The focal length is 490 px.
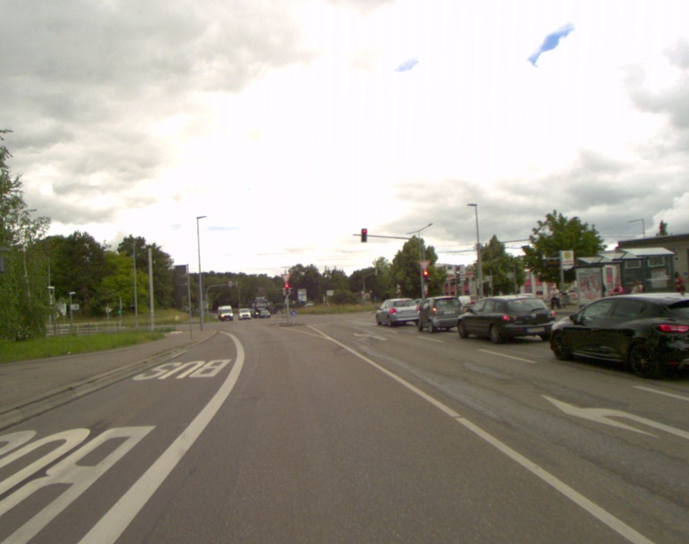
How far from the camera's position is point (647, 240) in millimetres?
30354

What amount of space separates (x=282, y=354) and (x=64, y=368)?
699cm

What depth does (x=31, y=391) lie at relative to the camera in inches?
367

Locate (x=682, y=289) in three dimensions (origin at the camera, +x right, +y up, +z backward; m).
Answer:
(18.22, -1.14, -29.54)

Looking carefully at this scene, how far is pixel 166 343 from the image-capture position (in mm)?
23709

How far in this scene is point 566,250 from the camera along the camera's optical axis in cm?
3759

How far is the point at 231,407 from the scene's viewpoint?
26.5ft

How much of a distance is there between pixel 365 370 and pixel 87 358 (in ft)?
35.9

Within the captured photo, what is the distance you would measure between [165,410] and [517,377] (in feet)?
22.3

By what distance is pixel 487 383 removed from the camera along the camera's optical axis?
977 centimetres

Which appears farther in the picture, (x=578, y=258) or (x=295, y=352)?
(x=578, y=258)

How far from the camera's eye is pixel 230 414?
25.0 ft

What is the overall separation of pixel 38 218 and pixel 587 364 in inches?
1032

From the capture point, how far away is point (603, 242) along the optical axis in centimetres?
3847

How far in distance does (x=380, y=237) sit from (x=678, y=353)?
27538 mm

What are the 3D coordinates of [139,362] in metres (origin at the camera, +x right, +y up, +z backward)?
(-6.54, -2.86, -14.52)

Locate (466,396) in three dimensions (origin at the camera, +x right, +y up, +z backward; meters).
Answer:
(2.01, -2.15, -8.60)

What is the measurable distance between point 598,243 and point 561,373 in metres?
31.2

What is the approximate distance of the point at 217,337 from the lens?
27289 mm

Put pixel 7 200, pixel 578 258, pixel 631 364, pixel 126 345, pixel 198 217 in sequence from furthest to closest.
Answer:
pixel 578 258, pixel 198 217, pixel 126 345, pixel 7 200, pixel 631 364

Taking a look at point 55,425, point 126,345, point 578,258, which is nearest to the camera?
point 55,425

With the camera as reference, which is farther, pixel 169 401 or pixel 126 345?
pixel 126 345
